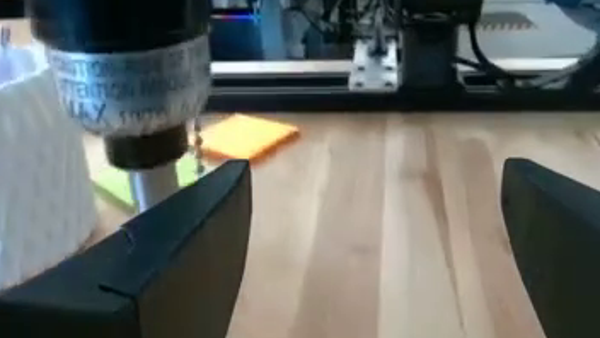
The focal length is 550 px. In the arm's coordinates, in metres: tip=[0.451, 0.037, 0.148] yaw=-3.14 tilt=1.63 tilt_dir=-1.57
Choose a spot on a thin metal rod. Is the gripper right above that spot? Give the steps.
Thin metal rod: at (154, 183)
Where the gripper would land: below the image
Offset right in the image ~ -0.052 m
Offset up in the image ~ 0.015 m
Image right, in the arm's axes = (cos(yaw), sin(yaw)) = (cos(-3.14), sin(-3.14)) = (-1.000, -0.002)
Image up, in the arm's axes = (-sin(yaw), cos(yaw)) = (0.002, -1.000)
Move = offset right * image right + offset up * image up = -0.052 * (-1.000, -0.002) + 0.015 * (0.002, -1.000) = (0.052, -0.015) m
Goal = tip + move = (0.451, 0.037) + (0.052, -0.015) = (0.503, 0.022) m
Length of the move = sqrt(0.052**2 + (-0.015)**2) = 0.054 m
Lined up (within 0.02 m)? 0.054 >= 0.02, so no
